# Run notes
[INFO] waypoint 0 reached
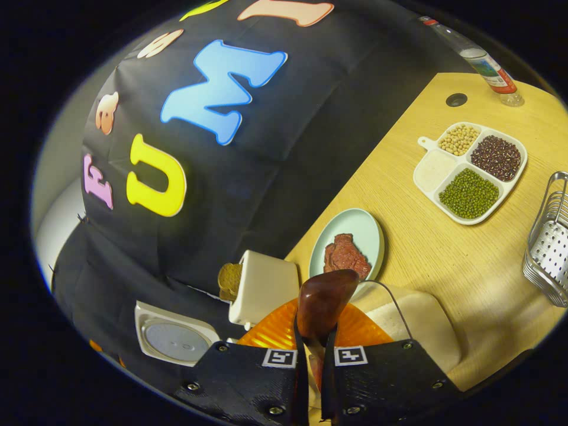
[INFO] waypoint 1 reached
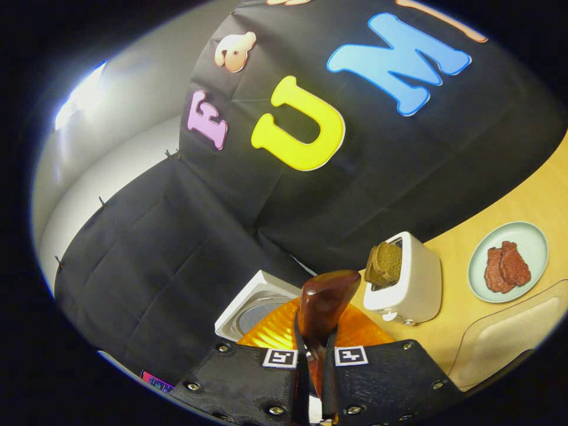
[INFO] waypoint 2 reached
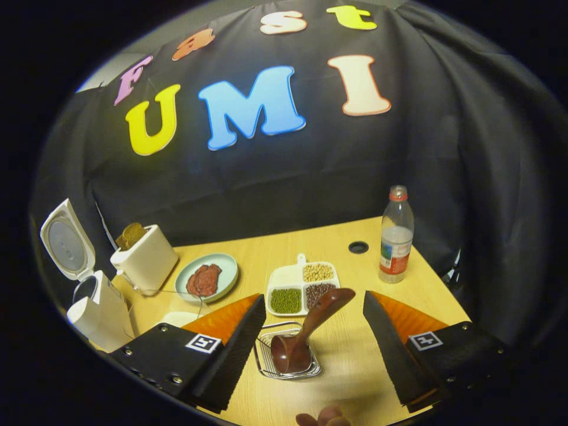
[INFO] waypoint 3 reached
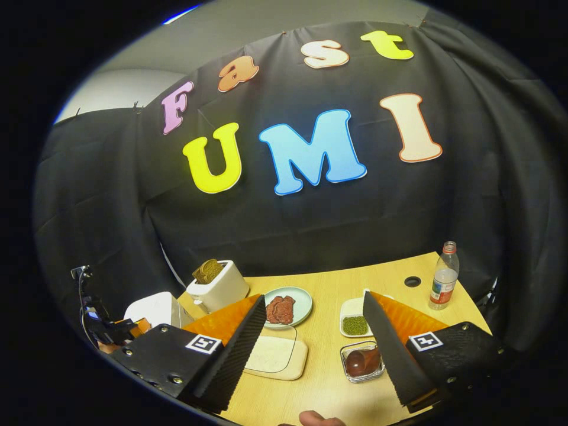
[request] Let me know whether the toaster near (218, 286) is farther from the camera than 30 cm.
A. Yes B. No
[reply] A
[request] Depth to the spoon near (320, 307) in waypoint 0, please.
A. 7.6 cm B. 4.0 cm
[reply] A
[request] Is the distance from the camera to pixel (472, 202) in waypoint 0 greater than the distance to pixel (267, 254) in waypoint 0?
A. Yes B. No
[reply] B
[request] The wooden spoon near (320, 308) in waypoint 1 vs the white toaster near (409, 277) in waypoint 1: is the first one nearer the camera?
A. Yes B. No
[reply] A
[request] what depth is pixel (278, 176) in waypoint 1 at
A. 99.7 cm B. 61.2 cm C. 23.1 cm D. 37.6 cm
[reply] B
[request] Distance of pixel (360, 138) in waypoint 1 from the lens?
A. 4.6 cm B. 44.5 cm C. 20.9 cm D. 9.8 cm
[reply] B
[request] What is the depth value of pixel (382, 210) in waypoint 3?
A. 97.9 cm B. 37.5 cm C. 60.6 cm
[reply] C
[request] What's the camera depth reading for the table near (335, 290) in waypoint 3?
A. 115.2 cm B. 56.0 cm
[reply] B
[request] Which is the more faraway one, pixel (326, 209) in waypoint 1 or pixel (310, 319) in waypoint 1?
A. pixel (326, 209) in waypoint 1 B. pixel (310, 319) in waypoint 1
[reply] A
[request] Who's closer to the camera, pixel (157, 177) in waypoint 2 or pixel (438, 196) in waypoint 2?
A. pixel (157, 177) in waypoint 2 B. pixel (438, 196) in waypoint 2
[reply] B
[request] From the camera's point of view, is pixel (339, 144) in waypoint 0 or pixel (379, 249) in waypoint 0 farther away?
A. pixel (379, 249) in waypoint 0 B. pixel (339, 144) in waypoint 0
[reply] B
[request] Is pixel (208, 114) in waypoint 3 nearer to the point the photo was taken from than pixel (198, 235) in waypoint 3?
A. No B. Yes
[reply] B
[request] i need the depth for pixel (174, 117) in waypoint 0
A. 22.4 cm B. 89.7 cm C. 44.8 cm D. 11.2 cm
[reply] C
